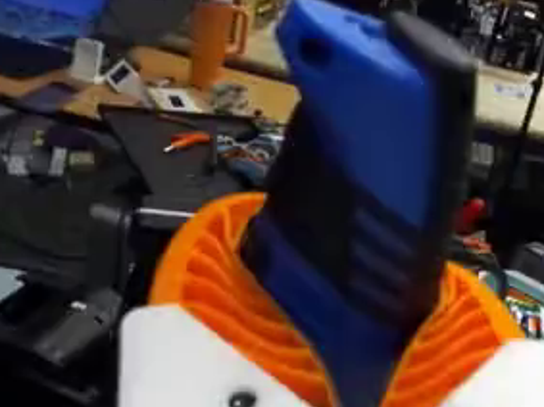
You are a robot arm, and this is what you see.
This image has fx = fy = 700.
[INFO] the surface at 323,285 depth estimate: 17 cm.
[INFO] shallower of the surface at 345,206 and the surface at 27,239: The surface at 345,206.
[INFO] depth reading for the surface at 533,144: 206 cm.
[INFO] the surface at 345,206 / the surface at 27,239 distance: 242 cm.
